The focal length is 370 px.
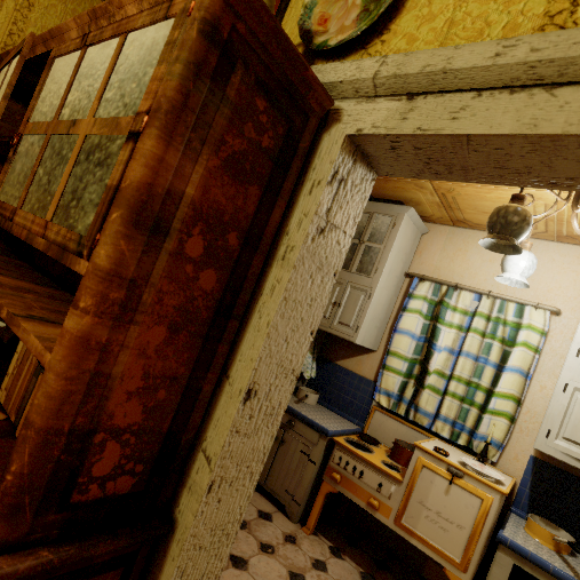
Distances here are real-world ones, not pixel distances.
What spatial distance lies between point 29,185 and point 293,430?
8.69ft

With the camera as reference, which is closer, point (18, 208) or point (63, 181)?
point (63, 181)

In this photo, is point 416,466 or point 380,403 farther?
point 380,403

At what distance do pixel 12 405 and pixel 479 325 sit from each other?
3.11 meters

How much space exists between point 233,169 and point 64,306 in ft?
2.54

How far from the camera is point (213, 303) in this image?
3.12ft

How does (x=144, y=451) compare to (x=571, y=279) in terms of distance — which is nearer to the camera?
(x=144, y=451)

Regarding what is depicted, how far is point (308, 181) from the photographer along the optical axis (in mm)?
1055

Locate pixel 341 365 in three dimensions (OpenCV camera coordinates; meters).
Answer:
(0.54, 0.79, 3.76)

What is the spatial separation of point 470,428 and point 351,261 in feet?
5.71

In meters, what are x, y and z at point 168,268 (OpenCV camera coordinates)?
(-0.27, -0.05, 0.83)

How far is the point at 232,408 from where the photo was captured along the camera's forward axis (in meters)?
0.99

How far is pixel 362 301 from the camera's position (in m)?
3.28

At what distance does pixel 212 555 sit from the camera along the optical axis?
1.07m

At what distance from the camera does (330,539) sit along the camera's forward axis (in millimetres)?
2866

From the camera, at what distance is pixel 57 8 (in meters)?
2.07

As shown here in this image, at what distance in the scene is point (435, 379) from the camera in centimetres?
310

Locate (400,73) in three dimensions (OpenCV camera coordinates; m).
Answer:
(0.27, -0.53, 0.92)

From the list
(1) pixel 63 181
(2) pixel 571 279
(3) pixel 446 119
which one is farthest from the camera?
(2) pixel 571 279

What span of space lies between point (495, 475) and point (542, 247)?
6.08 ft

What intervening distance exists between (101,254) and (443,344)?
2967 mm

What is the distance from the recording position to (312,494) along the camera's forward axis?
119 inches

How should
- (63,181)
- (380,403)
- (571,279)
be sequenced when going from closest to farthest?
(63,181)
(571,279)
(380,403)
